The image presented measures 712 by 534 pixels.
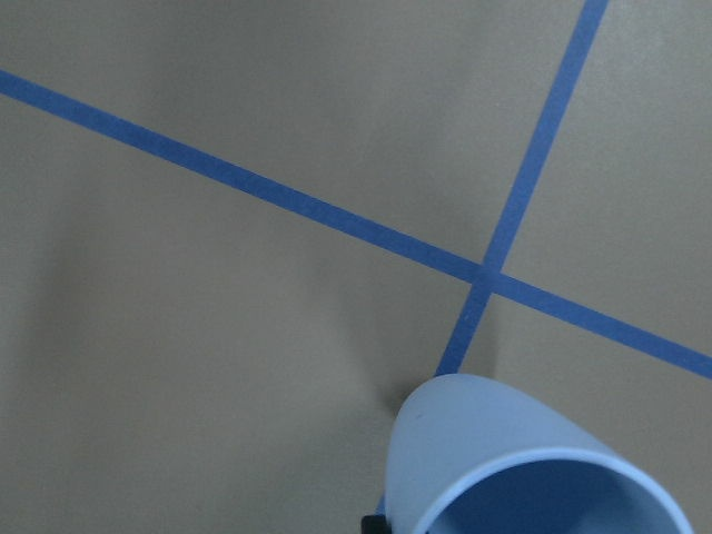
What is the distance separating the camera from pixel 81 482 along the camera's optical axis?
254 mm

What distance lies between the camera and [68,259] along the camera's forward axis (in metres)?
0.243

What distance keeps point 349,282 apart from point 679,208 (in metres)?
0.159

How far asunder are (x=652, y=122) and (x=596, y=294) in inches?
3.27

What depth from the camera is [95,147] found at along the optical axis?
238mm

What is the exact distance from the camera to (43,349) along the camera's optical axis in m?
0.247

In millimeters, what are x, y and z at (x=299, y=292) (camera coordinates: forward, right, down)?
(245, -27, 10)

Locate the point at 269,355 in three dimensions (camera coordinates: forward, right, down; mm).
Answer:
(248, -42, 41)

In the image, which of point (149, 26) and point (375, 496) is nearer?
point (149, 26)

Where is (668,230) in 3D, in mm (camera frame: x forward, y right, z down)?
(244, 147, -19)

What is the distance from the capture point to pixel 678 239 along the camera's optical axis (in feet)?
0.801

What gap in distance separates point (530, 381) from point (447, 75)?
0.149 m

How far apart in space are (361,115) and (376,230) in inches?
2.10

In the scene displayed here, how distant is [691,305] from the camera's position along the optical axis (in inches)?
9.73

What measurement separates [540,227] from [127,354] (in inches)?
8.07

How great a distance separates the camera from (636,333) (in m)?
0.249

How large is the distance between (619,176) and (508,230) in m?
0.057

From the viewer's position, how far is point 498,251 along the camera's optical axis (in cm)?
24.4

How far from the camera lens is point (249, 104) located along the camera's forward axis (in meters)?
0.237
